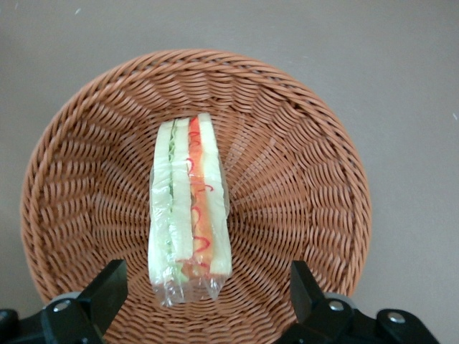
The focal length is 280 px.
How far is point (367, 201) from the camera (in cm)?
23.4
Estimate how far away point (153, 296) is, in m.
0.28
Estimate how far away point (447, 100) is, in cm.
27.6
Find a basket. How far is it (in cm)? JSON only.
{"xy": [297, 179], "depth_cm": 27.1}
